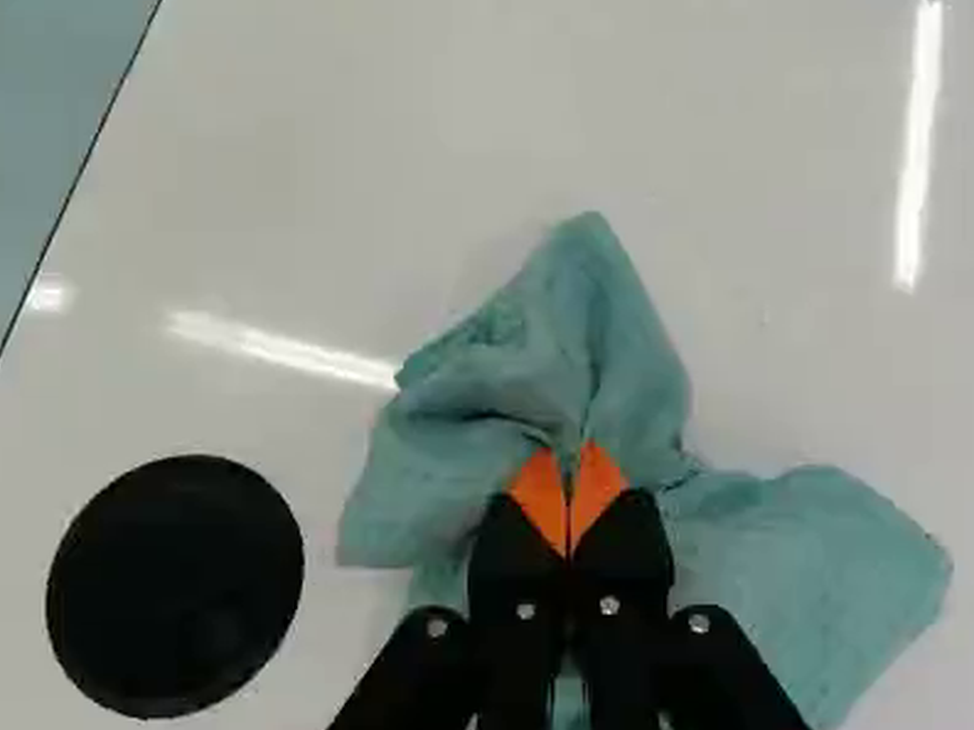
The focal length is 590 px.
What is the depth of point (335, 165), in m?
0.258
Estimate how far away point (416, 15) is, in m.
0.281
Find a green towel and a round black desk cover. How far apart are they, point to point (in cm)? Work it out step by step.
Green towel: at (800, 571), depth ~ 20.0 cm
Round black desk cover: at (173, 583), depth ~ 20.9 cm
Difference across the image ~ 22.1 cm
Depth difference = 20.9 - 20.0 = 0.9 cm
Straight-line distance = sqrt(difference across the image**2 + depth difference**2) = sqrt(22.1**2 + 0.9**2) = 22.1 cm
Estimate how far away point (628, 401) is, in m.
0.203
